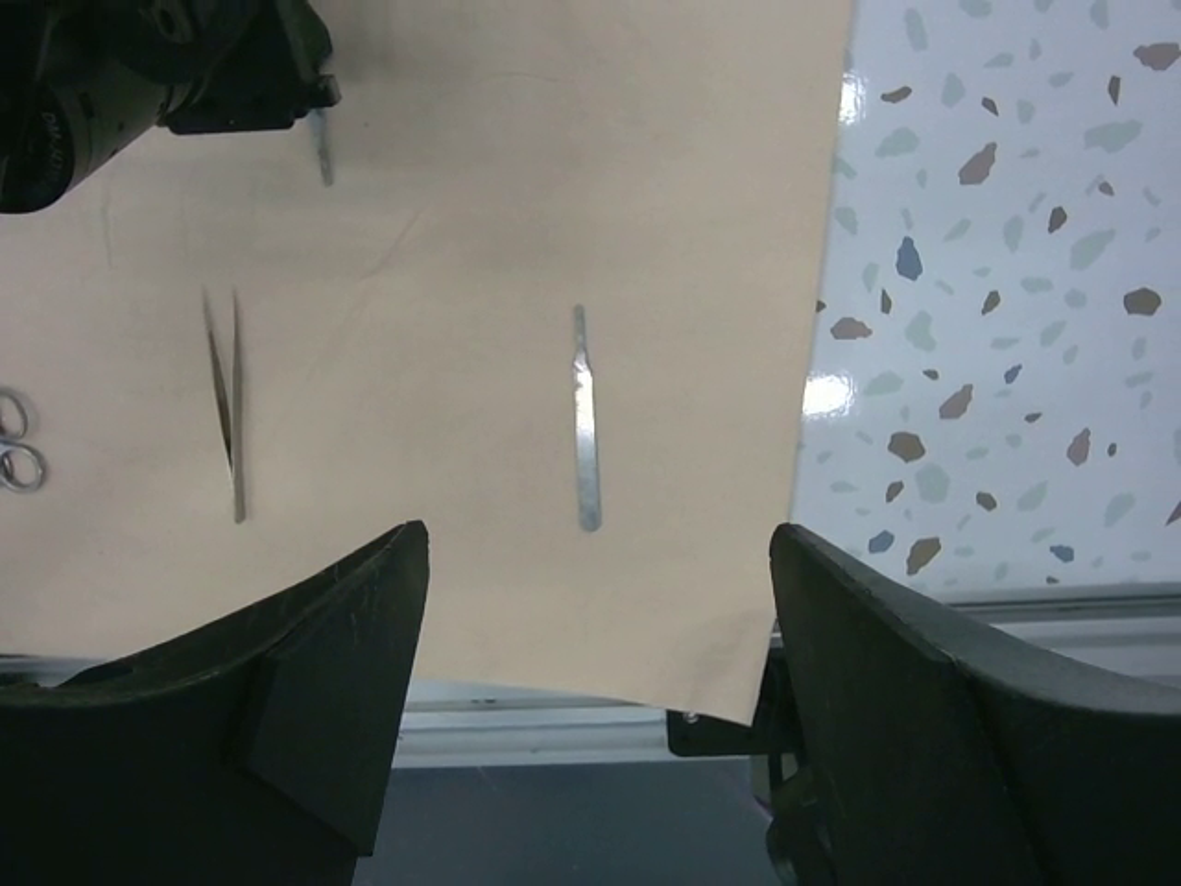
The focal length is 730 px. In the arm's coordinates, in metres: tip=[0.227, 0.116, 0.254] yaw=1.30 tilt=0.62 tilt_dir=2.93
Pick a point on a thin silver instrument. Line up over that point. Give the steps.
Thin silver instrument: at (584, 379)
Where the gripper would land: (623, 373)
Error right in the image ≈ -0.021 m
Error up in the image ≈ -0.003 m
Image right, in the arm's axes = (cos(yaw), sin(yaw)) = (cos(1.30), sin(1.30)) = (0.267, 0.964)
Image up, in the arm's axes = (-sin(yaw), cos(yaw)) = (-0.964, 0.267)
Move = error right × image right + error up × image up = -0.021 × (0.267, 0.964) + (-0.003) × (-0.964, 0.267) = (-0.003, -0.021) m
New position = tip + move = (0.227, 0.116) + (-0.003, -0.021) = (0.224, 0.095) m
Distance to move = √((-0.003)² + (-0.021)²) = 0.021 m
Lined up to begin with (within 0.02 m)? 0.021 ≥ 0.02, so no
